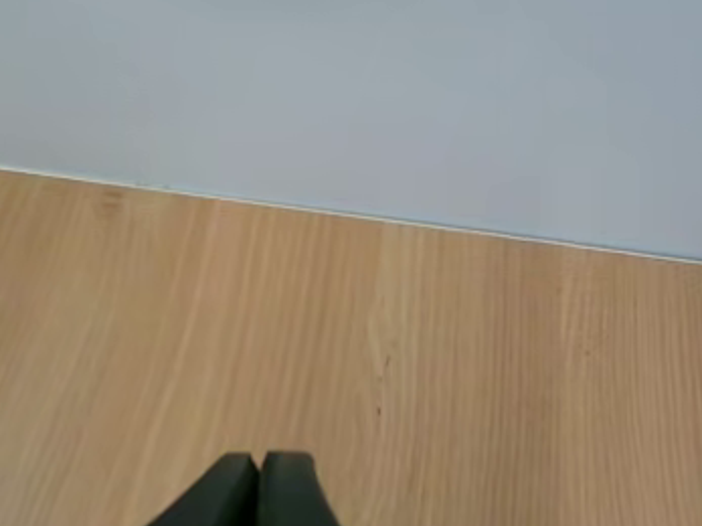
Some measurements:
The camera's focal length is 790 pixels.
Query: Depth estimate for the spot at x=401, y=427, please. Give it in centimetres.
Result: 31.3
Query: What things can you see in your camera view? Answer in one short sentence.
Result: I can see a wood-grain surface, a plain pale grey-blue area beyond its edge, and two dark gripper tips.
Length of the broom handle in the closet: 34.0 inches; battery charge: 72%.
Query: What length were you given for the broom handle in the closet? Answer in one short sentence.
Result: The broom handle in the closet is 34.0 inches long.
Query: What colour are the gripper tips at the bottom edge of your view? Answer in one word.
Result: Black
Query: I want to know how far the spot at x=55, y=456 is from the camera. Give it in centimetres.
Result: 30.3
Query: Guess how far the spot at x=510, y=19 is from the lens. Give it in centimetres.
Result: 26.5
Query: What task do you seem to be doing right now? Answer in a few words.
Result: No clear task; nothing is being handled.
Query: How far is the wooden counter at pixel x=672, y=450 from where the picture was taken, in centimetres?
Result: 30.9
